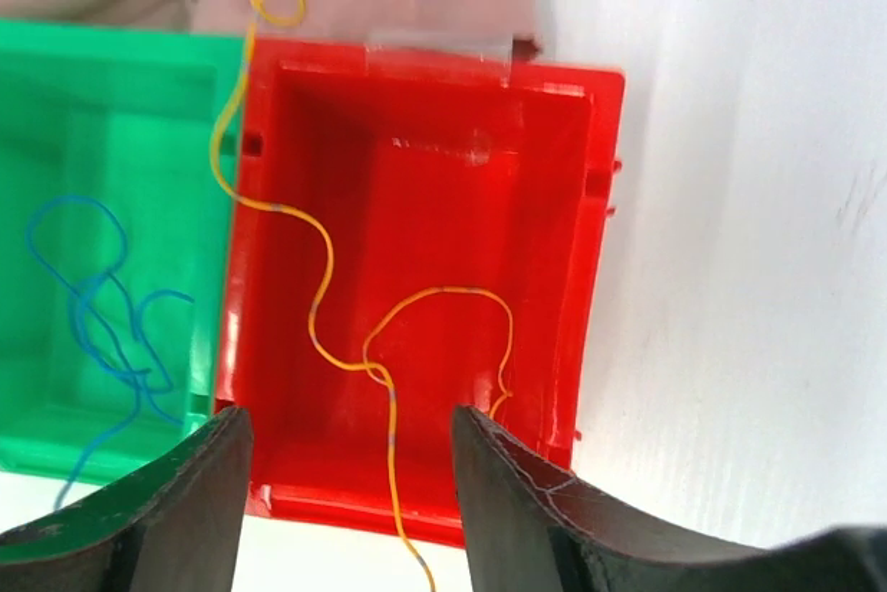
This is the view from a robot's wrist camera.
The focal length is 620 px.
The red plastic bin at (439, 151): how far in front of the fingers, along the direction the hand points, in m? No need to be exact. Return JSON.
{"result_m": 0.15}
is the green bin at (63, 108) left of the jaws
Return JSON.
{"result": true}
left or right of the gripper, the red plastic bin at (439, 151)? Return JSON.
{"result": "right"}
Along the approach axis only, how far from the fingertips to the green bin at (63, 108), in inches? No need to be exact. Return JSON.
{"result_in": 7}
